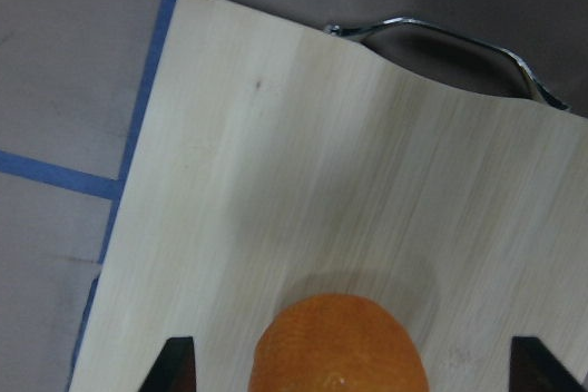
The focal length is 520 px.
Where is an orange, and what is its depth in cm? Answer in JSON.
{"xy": [339, 364], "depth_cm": 18.4}
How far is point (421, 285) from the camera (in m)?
0.24
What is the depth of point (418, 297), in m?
0.24
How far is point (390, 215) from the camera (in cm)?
23.7
